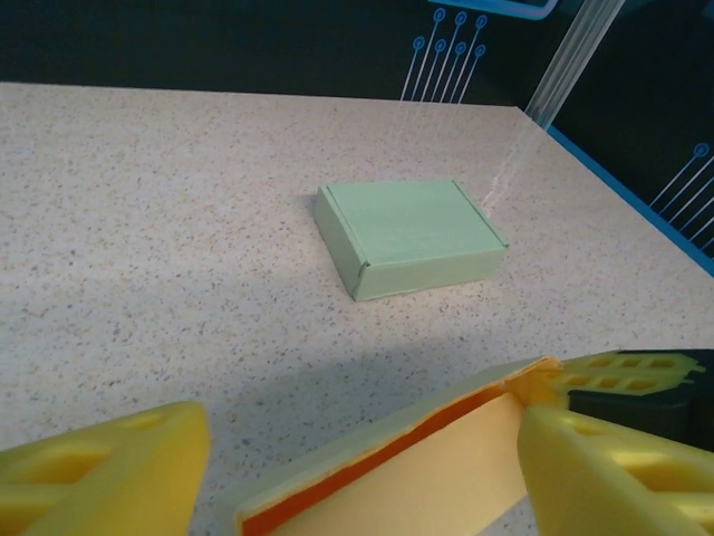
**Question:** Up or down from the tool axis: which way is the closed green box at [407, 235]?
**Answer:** down

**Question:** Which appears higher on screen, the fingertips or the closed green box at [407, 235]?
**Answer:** the closed green box at [407, 235]

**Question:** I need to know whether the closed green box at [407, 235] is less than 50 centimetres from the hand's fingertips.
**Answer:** yep

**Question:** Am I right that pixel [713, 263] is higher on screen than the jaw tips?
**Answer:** yep

